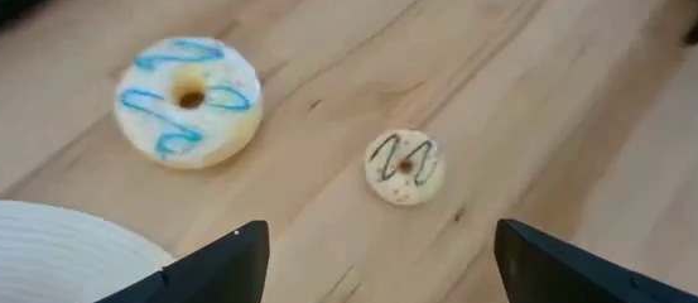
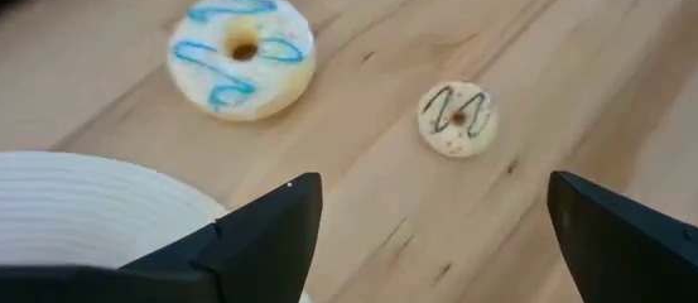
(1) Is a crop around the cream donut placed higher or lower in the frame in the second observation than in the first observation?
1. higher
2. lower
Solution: 1
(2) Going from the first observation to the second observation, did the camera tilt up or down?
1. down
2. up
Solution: 1
